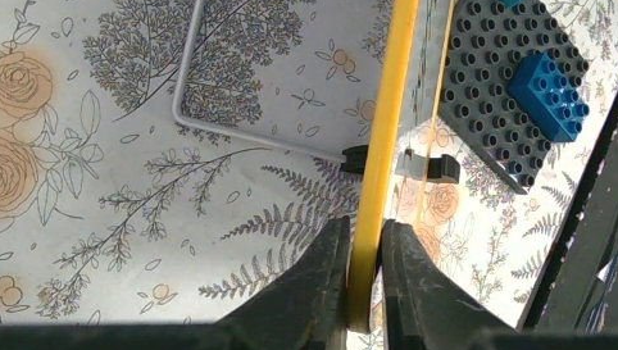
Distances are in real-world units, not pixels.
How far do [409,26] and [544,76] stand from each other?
0.935 feet

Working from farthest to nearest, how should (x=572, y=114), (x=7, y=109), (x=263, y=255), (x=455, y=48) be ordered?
(x=572, y=114) → (x=455, y=48) → (x=263, y=255) → (x=7, y=109)

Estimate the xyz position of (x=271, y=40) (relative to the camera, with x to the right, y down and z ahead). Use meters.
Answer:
(-0.020, -0.074, 0.308)

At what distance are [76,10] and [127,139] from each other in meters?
0.062

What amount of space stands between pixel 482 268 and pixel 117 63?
0.881 feet

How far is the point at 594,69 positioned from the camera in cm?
44.0

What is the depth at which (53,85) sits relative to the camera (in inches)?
10.33

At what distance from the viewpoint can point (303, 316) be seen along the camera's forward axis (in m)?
0.083

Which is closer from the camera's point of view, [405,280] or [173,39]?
[405,280]

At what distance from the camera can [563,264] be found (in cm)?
42.2

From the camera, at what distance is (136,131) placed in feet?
0.913

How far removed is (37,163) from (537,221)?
1.096 ft

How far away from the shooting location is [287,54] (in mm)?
313

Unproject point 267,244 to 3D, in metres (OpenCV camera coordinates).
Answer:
(-0.022, 0.038, 0.309)

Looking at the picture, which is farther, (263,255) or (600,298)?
(600,298)

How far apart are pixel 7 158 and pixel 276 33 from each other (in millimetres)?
144

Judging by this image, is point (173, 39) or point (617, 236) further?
point (617, 236)

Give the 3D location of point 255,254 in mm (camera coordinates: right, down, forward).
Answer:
(-28, 43, 307)

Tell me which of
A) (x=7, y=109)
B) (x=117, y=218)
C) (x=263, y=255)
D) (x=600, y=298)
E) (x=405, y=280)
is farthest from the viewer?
(x=600, y=298)

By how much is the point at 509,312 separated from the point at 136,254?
267 mm

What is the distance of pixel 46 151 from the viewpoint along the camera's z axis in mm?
262

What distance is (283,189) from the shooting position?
31.3 centimetres

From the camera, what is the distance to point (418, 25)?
0.442 feet
